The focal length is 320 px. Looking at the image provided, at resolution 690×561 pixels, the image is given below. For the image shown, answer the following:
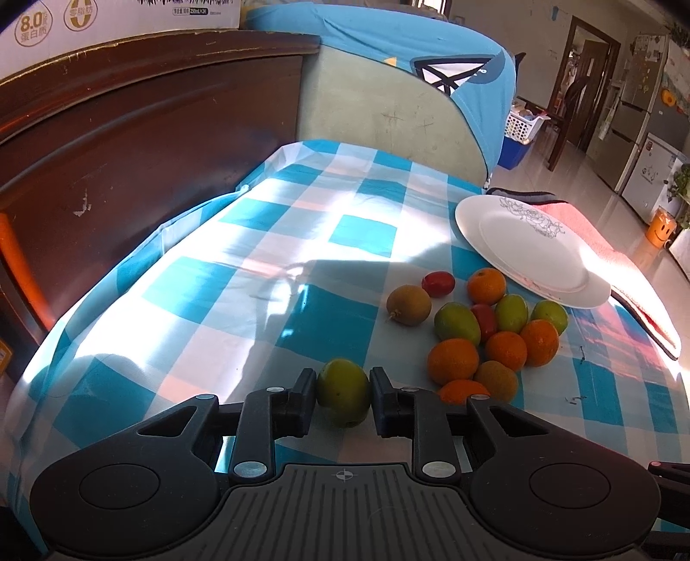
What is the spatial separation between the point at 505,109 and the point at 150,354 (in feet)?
1.683

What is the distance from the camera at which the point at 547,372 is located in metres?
0.203

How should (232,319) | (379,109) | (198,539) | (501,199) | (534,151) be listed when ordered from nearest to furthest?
(198,539) < (232,319) < (501,199) < (379,109) < (534,151)

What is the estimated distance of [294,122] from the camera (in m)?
0.433

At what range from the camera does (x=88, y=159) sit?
0.136 metres

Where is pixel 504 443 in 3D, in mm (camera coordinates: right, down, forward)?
(38, 35, 65)

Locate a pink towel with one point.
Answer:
(604,242)

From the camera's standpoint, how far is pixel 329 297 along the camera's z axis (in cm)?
22.9

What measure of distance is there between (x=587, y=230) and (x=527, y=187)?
4.421ft

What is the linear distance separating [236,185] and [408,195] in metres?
0.206

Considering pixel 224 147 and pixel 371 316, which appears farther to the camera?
pixel 224 147

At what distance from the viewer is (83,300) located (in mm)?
160

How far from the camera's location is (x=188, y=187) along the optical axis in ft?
0.848

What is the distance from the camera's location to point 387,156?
450mm

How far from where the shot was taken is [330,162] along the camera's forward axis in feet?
1.398

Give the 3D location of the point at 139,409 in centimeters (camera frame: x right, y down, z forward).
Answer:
(-11.9, 6.4, 14.9)

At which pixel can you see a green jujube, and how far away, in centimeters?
[344, 392], 13.2 centimeters

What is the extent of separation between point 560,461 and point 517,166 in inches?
82.38

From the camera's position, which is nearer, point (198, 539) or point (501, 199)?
point (198, 539)

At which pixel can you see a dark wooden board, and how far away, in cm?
[151, 130], 18.1 cm
